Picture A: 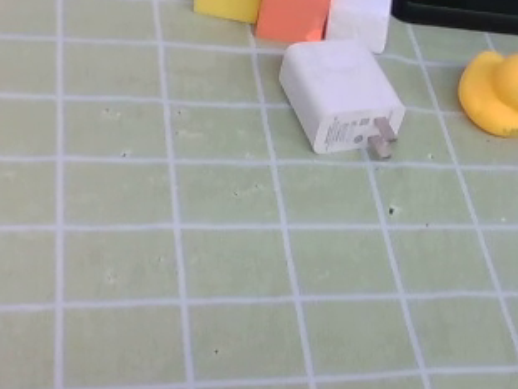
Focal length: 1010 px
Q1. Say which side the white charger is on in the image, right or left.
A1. Right.

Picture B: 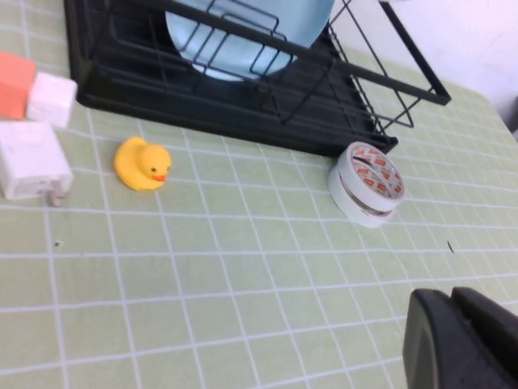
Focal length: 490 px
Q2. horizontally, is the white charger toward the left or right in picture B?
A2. Left.

